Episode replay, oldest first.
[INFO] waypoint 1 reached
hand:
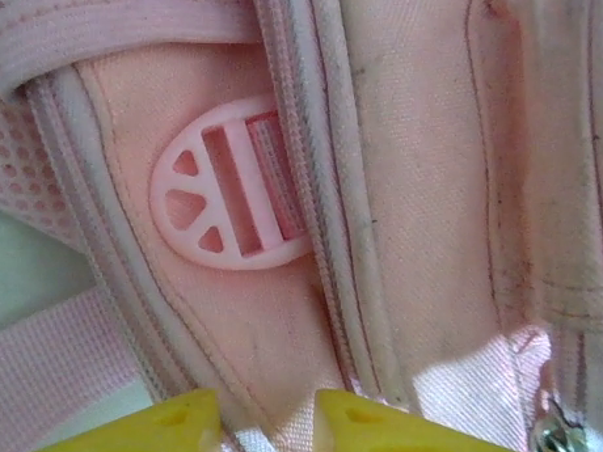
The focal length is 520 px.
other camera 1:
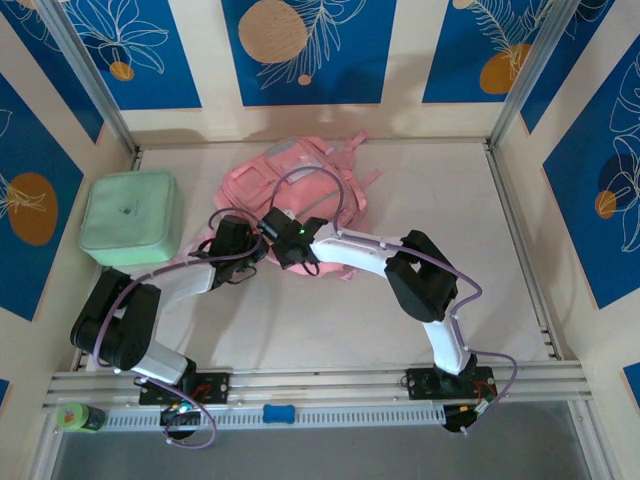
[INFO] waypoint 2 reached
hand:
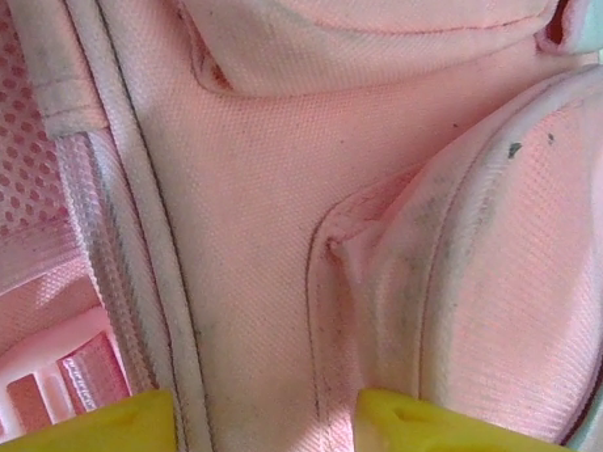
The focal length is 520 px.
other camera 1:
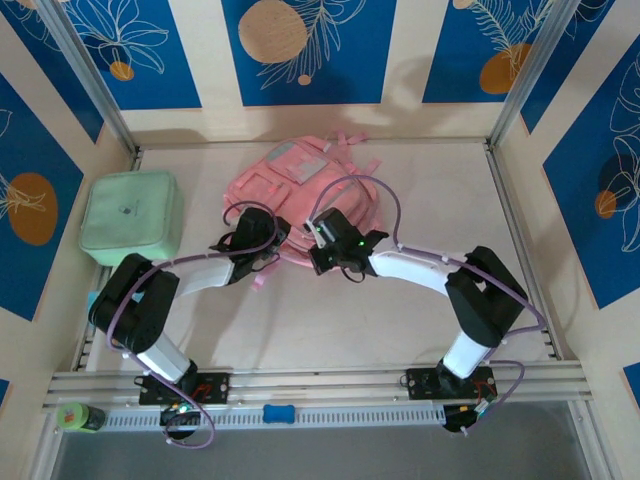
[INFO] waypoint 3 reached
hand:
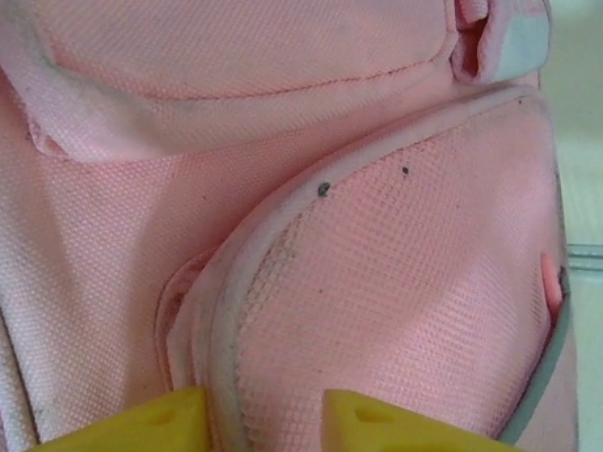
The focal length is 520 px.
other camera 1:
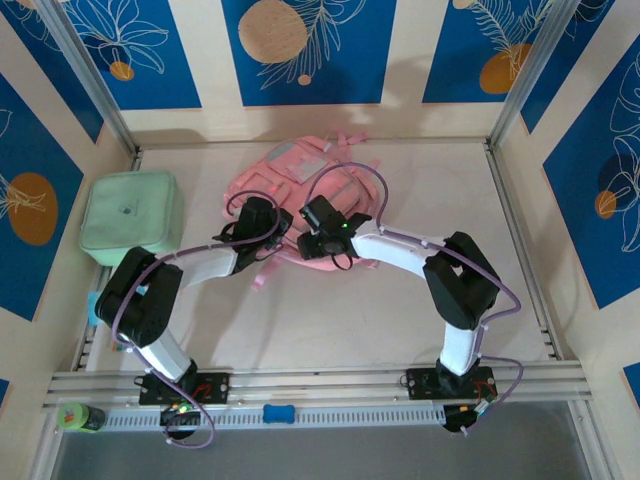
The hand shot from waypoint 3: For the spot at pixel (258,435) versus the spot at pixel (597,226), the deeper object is the spot at pixel (597,226).
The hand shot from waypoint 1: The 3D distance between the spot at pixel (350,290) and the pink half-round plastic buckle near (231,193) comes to 1.2 inches.
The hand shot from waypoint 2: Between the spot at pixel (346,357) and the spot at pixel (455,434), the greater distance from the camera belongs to the spot at pixel (346,357).
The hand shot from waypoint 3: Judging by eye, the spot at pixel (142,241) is 4.0 inches from the camera.
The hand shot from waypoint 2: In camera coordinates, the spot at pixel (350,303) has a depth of 4.1 inches.
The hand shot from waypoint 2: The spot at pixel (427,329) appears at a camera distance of 3.6 inches.
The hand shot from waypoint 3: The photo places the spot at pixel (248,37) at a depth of 4.2 inches.
